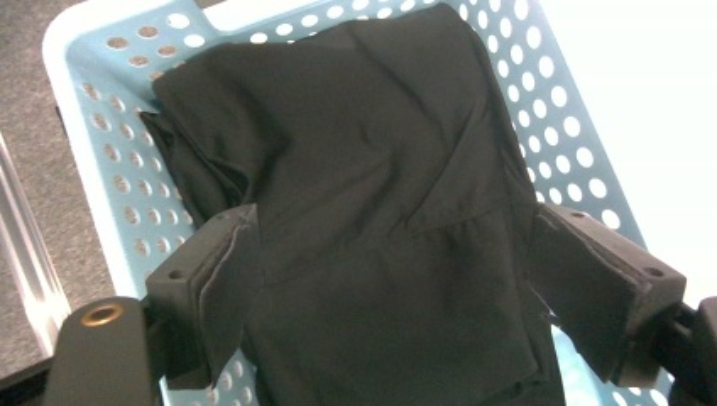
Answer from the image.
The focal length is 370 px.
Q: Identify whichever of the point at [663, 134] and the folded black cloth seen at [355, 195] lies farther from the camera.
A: point at [663, 134]
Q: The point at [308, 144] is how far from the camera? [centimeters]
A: 20.5
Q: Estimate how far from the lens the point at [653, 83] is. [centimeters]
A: 24.3
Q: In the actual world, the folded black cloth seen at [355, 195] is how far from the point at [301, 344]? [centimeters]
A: 8.6
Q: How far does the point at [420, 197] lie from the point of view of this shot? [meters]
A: 0.211
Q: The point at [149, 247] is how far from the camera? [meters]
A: 0.164
